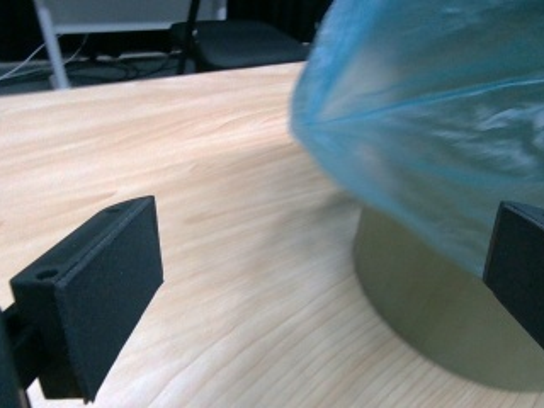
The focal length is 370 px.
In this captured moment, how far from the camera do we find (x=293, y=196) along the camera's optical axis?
1.000 feet

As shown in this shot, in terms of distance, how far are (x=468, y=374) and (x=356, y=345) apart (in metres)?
0.062

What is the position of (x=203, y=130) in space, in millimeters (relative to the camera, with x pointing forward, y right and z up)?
(370, -68, 74)

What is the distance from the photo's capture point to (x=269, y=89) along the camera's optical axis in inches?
18.44

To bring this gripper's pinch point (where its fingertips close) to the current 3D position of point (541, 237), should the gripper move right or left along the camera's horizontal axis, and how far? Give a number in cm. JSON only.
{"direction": "right", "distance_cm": 4.2}

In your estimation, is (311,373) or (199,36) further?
(199,36)

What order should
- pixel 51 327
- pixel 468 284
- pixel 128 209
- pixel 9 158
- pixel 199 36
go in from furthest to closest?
1. pixel 199 36
2. pixel 9 158
3. pixel 468 284
4. pixel 128 209
5. pixel 51 327

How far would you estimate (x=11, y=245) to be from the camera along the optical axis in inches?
9.31

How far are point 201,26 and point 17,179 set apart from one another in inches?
41.33

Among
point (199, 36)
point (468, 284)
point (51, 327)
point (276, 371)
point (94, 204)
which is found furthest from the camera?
point (199, 36)

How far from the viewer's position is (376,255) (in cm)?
21.7

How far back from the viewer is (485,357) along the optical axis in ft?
0.596

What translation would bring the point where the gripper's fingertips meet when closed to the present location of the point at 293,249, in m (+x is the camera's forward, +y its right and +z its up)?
(0.147, 0.000, -0.025)

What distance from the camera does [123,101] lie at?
39.9 cm

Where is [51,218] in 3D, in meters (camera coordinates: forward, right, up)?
(0.258, -0.151, -0.010)

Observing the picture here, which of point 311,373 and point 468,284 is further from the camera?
point 311,373

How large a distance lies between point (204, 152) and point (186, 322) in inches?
6.89

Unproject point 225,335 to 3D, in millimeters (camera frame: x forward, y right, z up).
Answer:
(204, -26, -73)

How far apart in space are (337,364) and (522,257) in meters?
0.140

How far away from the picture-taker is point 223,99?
430 millimetres

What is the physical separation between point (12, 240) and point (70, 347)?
21.9cm

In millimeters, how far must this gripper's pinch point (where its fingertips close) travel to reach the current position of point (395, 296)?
118

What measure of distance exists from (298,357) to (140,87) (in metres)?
0.357

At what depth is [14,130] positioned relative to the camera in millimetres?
335

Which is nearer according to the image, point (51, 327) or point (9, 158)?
point (51, 327)

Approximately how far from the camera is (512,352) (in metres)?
0.173

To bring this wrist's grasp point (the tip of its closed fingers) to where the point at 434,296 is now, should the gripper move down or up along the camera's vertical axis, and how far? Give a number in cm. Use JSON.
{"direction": "down", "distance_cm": 4.0}
